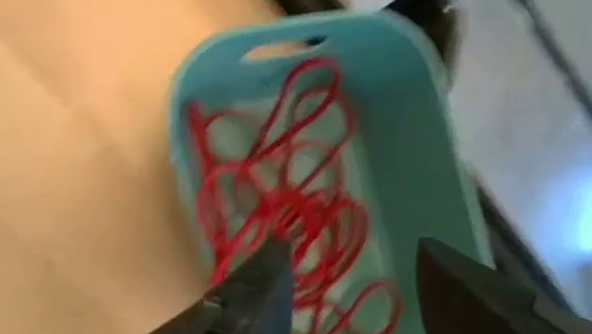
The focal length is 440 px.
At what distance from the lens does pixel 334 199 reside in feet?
0.697

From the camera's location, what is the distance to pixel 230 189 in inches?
7.72

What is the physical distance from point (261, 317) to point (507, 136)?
1517mm

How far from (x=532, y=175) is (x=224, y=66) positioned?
1.516 m

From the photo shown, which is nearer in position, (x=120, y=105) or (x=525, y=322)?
(x=525, y=322)

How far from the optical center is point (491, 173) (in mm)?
1374

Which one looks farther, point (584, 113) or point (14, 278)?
point (584, 113)

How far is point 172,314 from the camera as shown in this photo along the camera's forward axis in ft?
0.632

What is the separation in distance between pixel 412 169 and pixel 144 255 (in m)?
0.128

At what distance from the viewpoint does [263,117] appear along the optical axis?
0.667ft

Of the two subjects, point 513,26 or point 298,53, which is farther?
point 513,26

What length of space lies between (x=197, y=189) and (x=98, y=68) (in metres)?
0.073

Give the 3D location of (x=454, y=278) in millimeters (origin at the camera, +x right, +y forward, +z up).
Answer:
(30, 81, -21)

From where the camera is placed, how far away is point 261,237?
0.190 m

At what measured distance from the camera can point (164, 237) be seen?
0.641ft

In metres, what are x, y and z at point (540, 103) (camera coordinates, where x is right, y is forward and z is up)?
(0.834, 1.478, 0.218)

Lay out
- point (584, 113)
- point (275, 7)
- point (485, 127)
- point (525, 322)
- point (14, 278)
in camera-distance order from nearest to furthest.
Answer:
point (525, 322), point (14, 278), point (275, 7), point (485, 127), point (584, 113)

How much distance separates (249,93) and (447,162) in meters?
0.092

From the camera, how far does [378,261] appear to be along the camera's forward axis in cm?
22.3

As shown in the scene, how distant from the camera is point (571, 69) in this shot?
1536 mm

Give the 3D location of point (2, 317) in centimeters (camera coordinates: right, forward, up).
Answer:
(-11.4, 17.0, -5.8)

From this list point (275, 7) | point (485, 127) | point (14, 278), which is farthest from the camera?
point (485, 127)

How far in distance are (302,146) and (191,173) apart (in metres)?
0.057
